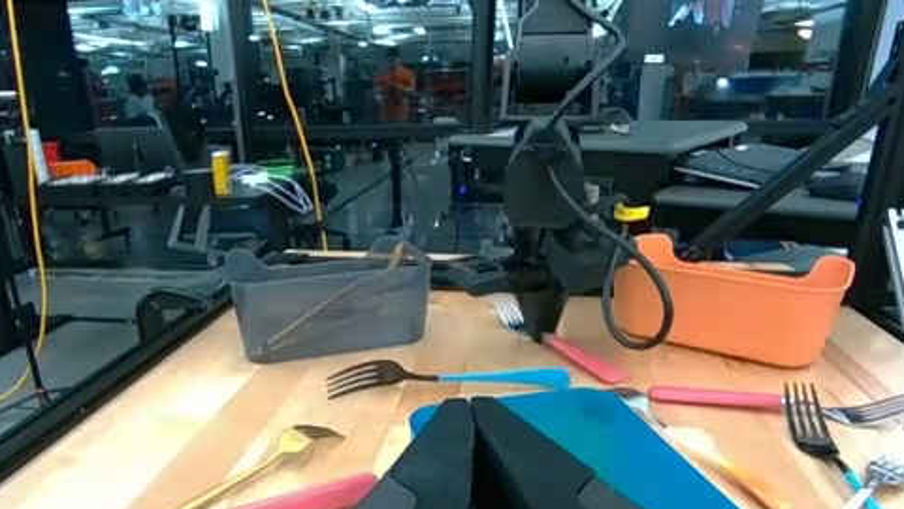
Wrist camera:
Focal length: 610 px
the gold fork seen at (290, 442) ahead of fingertips along the gripper's pointing direction:
0.269m
Up/down to aim the gripper at the gold fork seen at (290, 442) (camera frame):
down
sideways offset of the gold fork seen at (290, 442) from fingertips:
0.092m left
